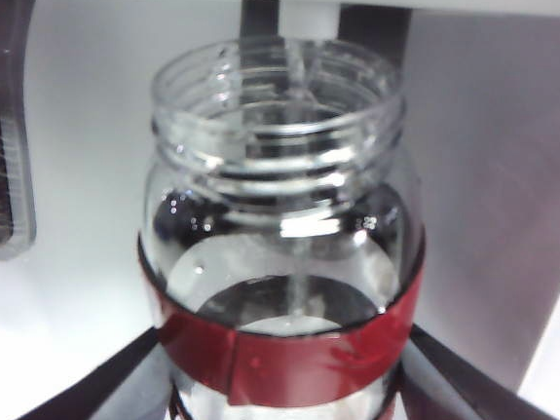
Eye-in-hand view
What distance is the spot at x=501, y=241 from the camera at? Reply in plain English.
The distance between the camera and the spot at x=501, y=241 comes out to 0.10 m.

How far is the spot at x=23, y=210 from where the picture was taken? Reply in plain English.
Measured from the camera, the spot at x=23, y=210 is 0.13 m away.

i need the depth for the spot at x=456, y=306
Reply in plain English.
The distance between the lens and the spot at x=456, y=306 is 0.11 m.

